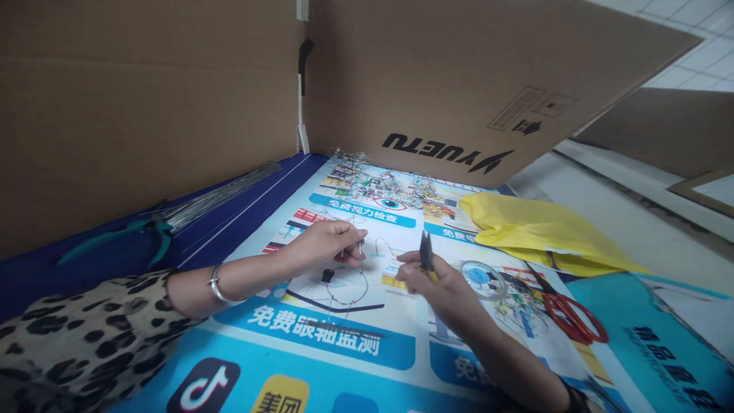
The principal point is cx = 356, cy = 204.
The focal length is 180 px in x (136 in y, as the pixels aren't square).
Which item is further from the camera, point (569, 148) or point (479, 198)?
point (569, 148)

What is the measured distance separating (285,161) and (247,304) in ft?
1.432

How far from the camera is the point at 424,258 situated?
222 mm

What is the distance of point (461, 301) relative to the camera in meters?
0.183

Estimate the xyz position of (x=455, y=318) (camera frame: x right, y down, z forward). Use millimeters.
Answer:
(98, 149, 179)

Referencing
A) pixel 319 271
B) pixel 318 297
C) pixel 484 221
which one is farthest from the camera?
pixel 484 221

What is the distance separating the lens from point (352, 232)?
24.3 cm

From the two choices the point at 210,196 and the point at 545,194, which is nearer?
the point at 210,196

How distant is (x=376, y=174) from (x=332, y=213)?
24.2cm

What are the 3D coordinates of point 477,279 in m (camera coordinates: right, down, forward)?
(0.214, 0.175, 0.318)

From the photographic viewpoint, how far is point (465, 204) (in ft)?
1.595

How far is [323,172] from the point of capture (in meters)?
0.497

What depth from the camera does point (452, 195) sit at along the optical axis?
21.39 inches

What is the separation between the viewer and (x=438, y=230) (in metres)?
0.410

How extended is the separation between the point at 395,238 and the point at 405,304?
0.141m

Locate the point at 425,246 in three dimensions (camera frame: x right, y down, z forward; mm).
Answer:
(84, 68, 220)

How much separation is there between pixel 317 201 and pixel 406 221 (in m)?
0.208

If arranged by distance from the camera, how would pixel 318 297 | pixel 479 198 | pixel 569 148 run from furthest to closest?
pixel 569 148 → pixel 479 198 → pixel 318 297

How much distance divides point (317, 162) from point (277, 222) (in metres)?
0.304

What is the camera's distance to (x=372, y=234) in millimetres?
356

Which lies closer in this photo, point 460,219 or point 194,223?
point 194,223

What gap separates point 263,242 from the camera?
0.294 metres

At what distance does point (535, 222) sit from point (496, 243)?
11.1 cm
